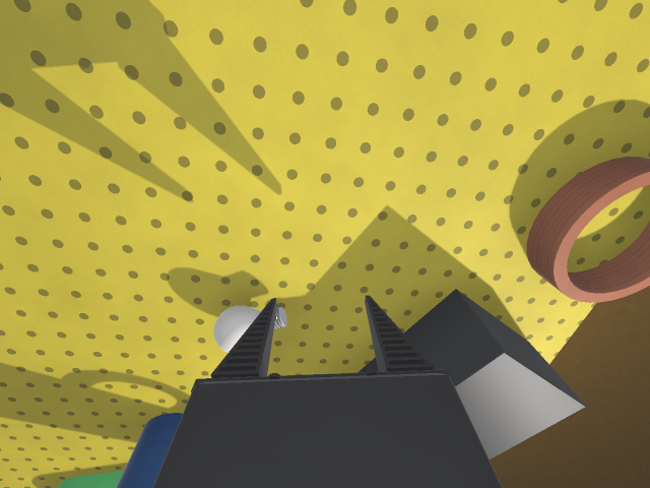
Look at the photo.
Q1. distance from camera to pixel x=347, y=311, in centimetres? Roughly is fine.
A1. The camera is 21 cm from pixel x=347, y=311.

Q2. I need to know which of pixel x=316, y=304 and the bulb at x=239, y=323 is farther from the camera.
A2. My answer is pixel x=316, y=304.

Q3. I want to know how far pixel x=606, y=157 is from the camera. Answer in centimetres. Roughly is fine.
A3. That's 17 cm.

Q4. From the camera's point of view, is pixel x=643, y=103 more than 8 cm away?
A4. Yes.

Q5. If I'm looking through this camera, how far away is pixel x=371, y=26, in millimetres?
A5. I'd estimate 128 mm.

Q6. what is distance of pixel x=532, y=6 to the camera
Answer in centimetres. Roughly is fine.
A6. I'd estimate 13 cm.

